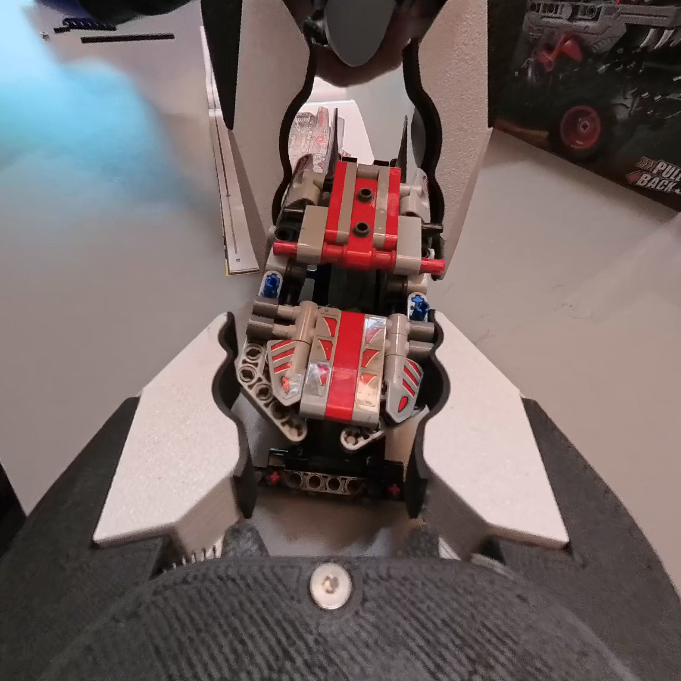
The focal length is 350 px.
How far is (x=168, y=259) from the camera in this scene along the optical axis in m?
0.22

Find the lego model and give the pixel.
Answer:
(342, 301)

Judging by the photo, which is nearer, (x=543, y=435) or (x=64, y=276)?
(x=543, y=435)

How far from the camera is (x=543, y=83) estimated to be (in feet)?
0.96

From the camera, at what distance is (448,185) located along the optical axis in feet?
0.48

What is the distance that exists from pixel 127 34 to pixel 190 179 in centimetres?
27.4

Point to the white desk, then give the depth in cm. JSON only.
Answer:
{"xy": [544, 288], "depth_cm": 23.2}

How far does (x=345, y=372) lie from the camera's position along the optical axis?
109 mm

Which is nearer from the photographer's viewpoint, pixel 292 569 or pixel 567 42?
pixel 292 569

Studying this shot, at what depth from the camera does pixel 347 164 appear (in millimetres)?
134

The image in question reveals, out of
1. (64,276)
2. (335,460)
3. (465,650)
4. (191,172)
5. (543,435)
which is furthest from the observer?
(191,172)

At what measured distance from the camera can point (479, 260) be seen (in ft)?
0.79

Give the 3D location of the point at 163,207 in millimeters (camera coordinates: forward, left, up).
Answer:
(245, 128, 95)

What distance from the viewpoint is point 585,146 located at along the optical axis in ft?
0.98

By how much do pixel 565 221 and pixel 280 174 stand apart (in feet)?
0.77

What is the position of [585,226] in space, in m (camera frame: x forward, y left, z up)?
(0.269, -0.184, 0.086)

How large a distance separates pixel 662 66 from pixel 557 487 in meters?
0.33

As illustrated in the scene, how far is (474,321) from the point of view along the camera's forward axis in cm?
21.4

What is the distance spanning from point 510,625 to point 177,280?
22.0 cm
